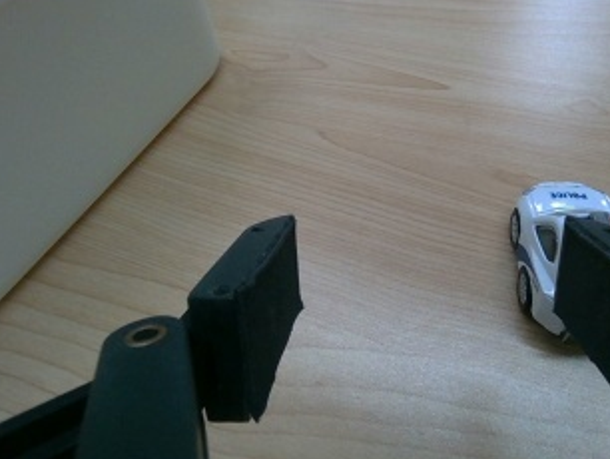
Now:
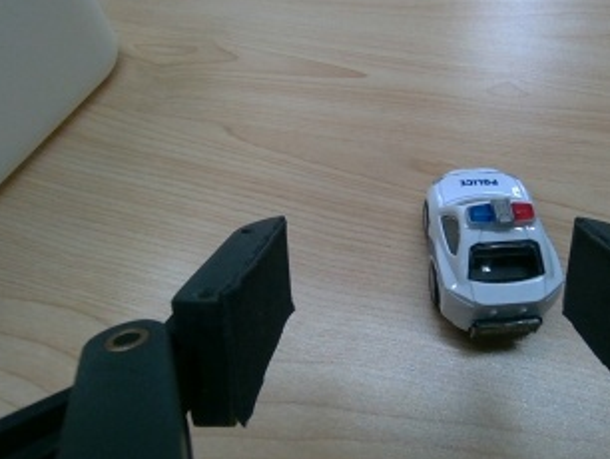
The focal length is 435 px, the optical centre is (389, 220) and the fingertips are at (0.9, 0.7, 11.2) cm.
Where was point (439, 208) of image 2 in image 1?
[533, 218]
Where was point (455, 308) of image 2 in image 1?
[549, 313]
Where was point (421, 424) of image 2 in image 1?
[510, 418]
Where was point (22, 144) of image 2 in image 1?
[142, 139]
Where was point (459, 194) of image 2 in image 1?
[551, 206]
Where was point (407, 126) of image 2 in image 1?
[491, 138]
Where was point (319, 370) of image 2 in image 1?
[415, 362]
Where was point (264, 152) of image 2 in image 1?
[355, 156]
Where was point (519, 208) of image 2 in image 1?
out of view
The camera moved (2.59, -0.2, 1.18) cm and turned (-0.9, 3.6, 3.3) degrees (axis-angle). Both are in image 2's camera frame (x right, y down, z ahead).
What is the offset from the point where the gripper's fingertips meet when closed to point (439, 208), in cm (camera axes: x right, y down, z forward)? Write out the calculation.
In image 1: (533, 218)
Lens distortion: small
Corrected for the turn = (533, 218) rotated by (0.9, -3.6, -3.3) degrees = (503, 204)
Shift in x = 503 − 439 = 64 px
Pixels from centre = 503 − 389 = 114 px
Depth = (focal length × move right − pixels from centre × move ahead) ÷ shift = (435 × 2.59 − 114 × 1.18) ÷ 64 = (1126.65 − 134.52) ÷ 64 = 992.13 ÷ 64 = 15.5 cm
Right of the camera = (x − centre x) × depth ÷ focal length = (439 − 389) × 15.5 ÷ 435 = 1.8 cm
Down from the camera = (y − centre y) × depth ÷ focal length = (208 − 220) × 15.5 ÷ 435 = -0.4 cm
From the fingertips = (right, down, depth) − fingertips = (1.8, -0.4, 15.5) − (0.9, 0.7, 11.2) = (0.9, -1.1, 4.3) cm
Is that point where the fingertips would close? no
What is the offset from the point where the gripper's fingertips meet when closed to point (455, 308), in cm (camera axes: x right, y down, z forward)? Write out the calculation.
In image 1: (549, 313)
Lens distortion: small
Corrected for the turn = (549, 313) rotated by (0.9, -3.6, -3.3) degrees = (523, 296)
Shift in x = 523 − 455 = 68 px
Pixels from centre = 523 − 389 = 134 px
Depth = (focal length × move right − pixels from centre × move ahead) ÷ shift = (435 × 2.59 − 134 × 1.18) ÷ 68 = (1126.65 − 158.12) ÷ 68 = 968.53 ÷ 68 = 14.2 cm
Right of the camera = (x − centre x) × depth ÷ focal length = (455 − 389) × 14.2 ÷ 435 = 2.2 cm
Down from the camera = (y − centre y) × depth ÷ focal length = (308 − 220) × 14.2 ÷ 435 = 2.9 cm
From the fingertips = (right, down, depth) − fingertips = (2.2, 2.9, 14.2) − (0.9, 0.7, 11.2) = (1.3, 2.2, 3.0) cm
Is that point where the fingertips would close? no
